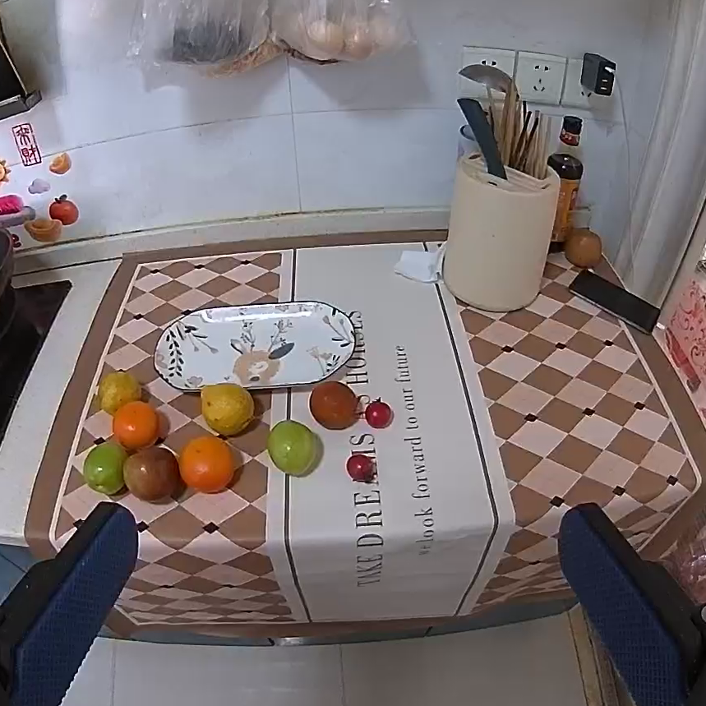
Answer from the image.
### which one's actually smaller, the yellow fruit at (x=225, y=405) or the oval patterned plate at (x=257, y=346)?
yellow fruit

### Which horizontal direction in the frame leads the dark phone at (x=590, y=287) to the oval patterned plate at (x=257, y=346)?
left

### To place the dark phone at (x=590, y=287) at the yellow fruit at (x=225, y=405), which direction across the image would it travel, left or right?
left

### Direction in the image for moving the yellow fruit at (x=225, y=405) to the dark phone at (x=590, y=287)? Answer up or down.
up

